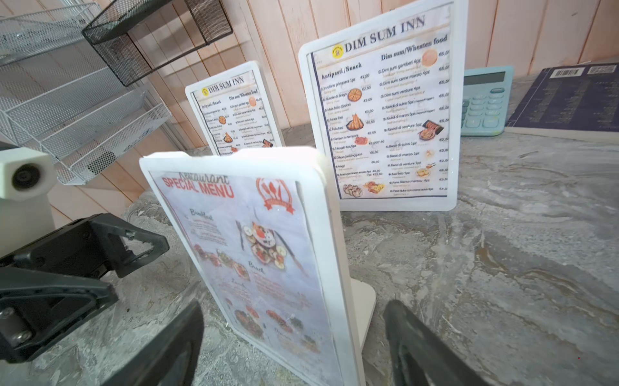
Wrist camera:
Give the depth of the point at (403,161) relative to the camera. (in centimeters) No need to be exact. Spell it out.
Twenty-nine centimetres.
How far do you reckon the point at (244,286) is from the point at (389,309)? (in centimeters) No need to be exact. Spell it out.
Twelve centimetres.
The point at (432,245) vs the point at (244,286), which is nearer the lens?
The point at (244,286).
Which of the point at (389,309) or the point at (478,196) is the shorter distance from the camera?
The point at (389,309).
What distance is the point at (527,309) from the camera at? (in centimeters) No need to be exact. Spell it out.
Nineteen centimetres.
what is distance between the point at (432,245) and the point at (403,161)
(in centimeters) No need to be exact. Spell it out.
Ten centimetres.
